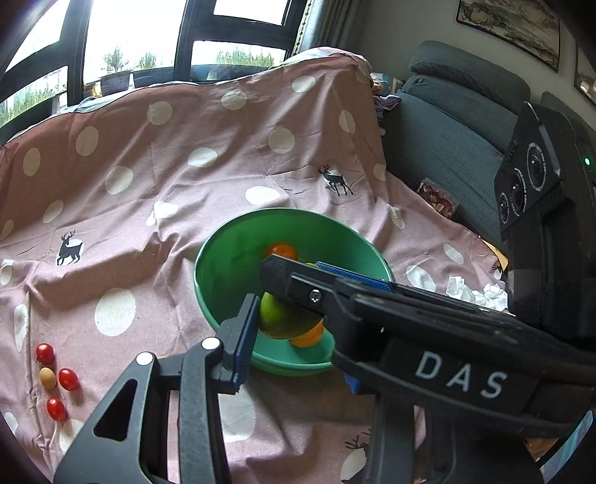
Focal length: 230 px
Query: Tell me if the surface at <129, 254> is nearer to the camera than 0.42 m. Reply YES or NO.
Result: YES
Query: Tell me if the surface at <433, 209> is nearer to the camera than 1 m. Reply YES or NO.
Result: YES
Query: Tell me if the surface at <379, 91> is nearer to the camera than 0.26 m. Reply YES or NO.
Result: NO
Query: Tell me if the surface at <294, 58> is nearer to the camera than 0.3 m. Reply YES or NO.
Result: NO
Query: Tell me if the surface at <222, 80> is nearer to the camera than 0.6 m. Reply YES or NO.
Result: NO
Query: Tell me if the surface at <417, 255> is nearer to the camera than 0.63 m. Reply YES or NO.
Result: YES
